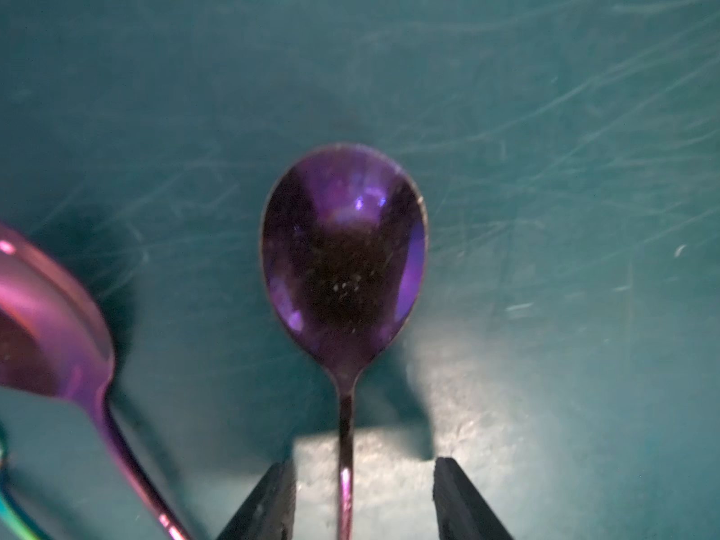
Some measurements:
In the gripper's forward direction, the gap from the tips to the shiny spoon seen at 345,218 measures 0.013 meters.
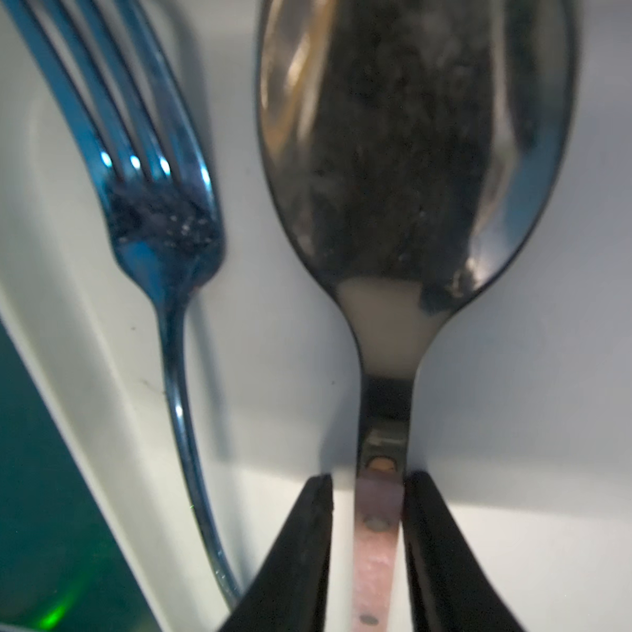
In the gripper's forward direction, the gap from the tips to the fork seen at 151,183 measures 0.008 meters.
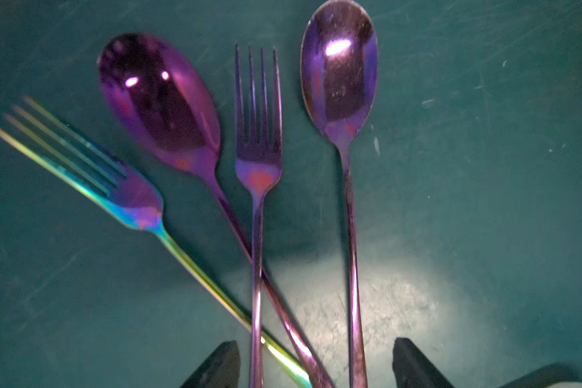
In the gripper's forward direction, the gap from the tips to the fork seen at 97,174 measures 0.041 meters.
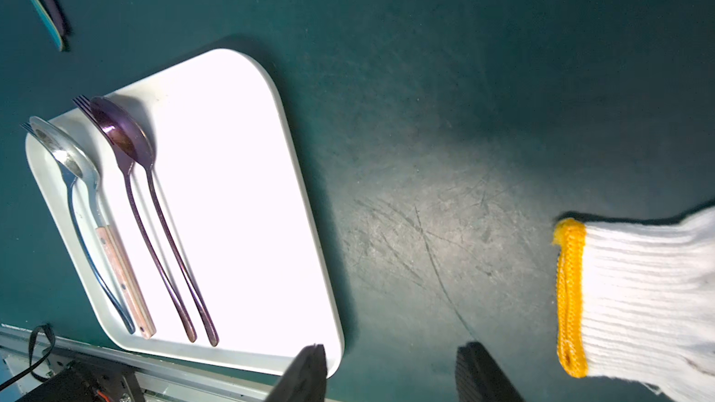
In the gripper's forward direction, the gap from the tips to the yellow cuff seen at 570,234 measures 0.063 meters.
